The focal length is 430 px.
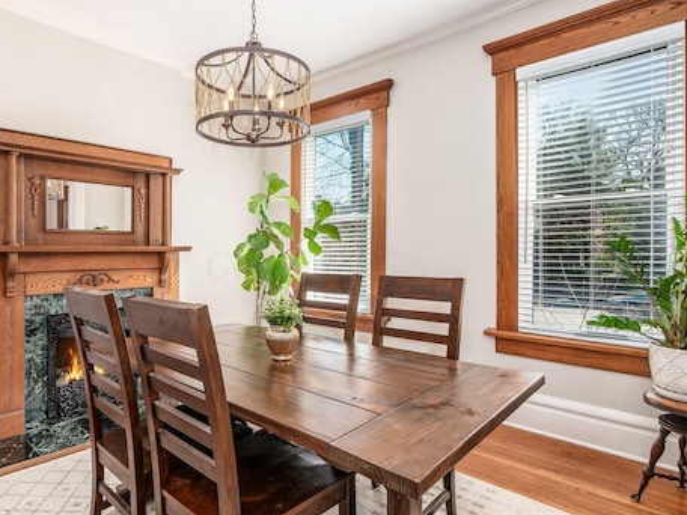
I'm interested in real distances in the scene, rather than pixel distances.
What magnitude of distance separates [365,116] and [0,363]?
331 centimetres

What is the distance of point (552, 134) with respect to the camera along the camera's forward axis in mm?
2908

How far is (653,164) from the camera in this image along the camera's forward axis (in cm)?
258

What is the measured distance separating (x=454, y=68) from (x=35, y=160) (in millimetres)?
3040

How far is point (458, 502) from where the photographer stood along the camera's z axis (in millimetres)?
2099

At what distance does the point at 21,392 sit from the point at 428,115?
3467 millimetres

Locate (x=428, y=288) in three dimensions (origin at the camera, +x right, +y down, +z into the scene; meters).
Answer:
(0.41, 0.15, 2.18)

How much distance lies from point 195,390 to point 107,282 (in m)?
2.41

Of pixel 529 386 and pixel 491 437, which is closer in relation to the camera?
pixel 529 386

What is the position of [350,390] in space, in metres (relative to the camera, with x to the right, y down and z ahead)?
(0.01, 0.46, 1.47)

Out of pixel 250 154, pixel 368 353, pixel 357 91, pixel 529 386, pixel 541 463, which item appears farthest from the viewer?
pixel 250 154

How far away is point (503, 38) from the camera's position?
9.89 feet

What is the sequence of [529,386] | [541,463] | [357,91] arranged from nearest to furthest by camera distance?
[529,386] → [541,463] → [357,91]

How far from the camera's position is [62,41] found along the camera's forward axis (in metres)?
2.94

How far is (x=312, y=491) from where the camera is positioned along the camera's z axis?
130 cm

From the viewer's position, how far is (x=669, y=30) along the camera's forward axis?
2.53 meters

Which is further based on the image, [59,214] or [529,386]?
[59,214]

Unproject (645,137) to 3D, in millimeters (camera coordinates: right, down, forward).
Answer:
(1676, -671, 2607)

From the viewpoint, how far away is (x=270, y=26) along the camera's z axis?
125 inches

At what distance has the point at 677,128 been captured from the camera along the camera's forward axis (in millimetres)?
2519

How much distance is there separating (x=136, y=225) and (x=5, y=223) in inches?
36.1

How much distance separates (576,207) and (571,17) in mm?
1146

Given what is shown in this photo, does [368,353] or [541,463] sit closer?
[368,353]
